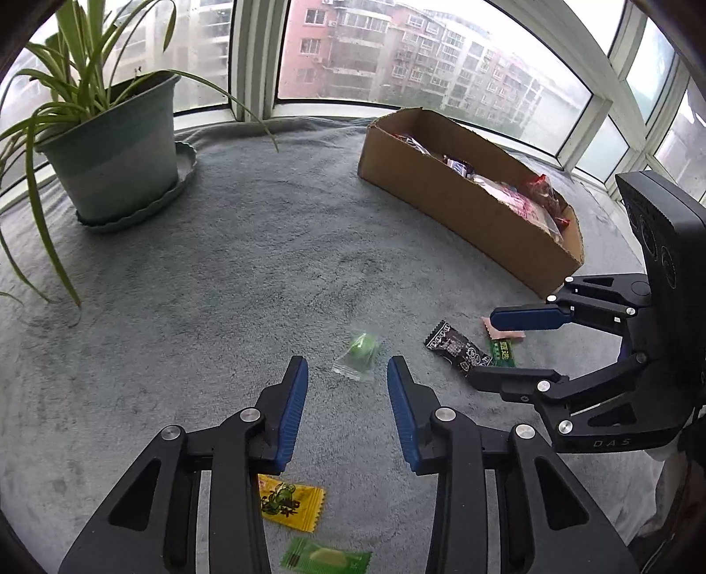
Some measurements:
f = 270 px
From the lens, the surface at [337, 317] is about 7 in away.
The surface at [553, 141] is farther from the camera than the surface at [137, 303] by 15 in.
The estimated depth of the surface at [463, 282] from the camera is 9 in.
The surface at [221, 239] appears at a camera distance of 8 in.
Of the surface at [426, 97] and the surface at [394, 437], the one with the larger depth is the surface at [426, 97].
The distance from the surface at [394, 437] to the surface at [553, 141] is 35 in.
